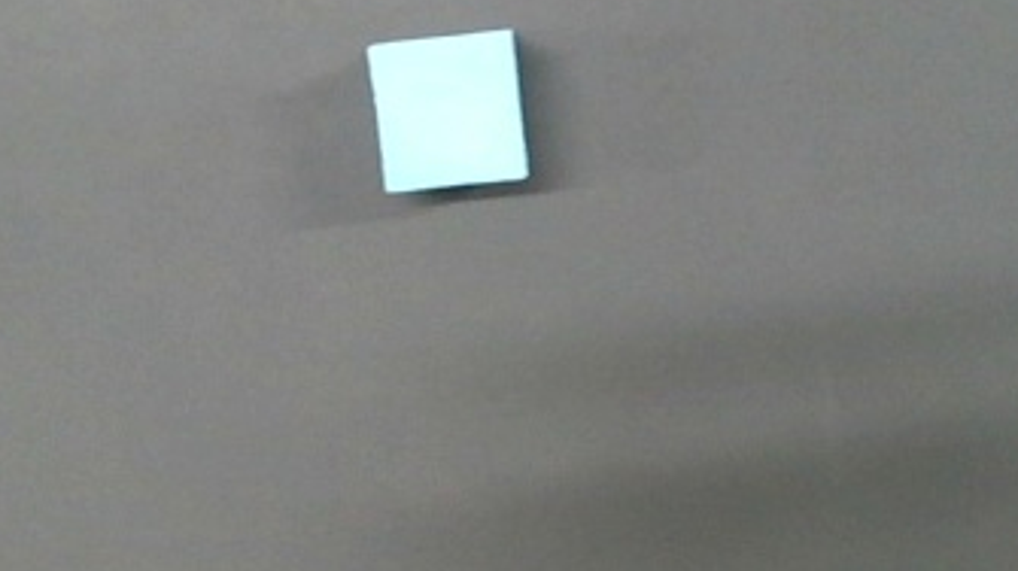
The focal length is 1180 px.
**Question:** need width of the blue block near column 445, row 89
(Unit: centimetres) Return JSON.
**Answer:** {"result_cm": 5.9}

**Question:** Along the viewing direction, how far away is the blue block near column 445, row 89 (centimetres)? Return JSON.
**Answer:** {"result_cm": 47.5}

